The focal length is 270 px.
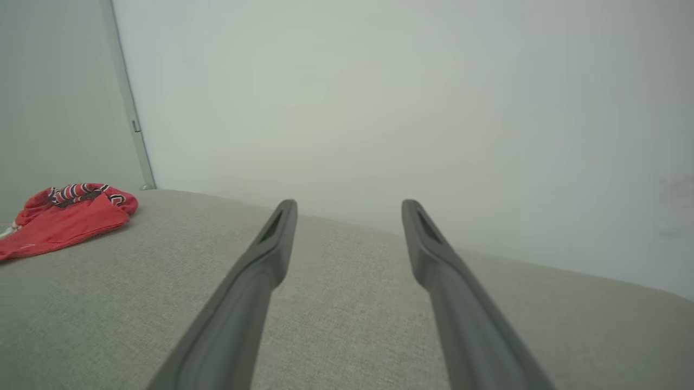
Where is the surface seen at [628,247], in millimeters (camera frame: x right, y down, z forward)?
(554, 111, 495)

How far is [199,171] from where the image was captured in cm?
84.8

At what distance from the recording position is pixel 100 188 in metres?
0.440

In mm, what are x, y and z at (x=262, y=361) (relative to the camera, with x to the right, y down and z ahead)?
(-74, 150, 230)

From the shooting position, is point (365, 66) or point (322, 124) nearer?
point (365, 66)

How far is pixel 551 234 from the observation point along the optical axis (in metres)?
0.540

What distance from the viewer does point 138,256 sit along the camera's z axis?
360 mm

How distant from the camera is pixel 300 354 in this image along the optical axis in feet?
0.776

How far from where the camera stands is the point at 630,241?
1.612 feet

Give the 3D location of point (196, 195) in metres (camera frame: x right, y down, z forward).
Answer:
(-0.345, 0.008, 0.605)

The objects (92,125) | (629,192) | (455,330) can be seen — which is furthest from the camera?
(92,125)

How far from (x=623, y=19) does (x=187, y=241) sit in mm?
773

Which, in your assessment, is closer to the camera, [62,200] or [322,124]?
[62,200]

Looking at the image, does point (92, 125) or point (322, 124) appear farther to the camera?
point (92, 125)

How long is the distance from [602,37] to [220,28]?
0.793 meters

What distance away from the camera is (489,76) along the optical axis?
0.491m

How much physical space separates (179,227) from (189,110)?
0.488m

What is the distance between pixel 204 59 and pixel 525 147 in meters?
0.801

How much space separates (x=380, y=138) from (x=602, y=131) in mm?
406

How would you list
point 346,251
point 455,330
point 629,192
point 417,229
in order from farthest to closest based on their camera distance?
point 629,192 > point 346,251 > point 417,229 > point 455,330

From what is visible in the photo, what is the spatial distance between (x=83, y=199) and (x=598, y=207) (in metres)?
0.939

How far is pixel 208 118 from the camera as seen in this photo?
30.07 inches

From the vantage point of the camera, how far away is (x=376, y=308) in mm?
291
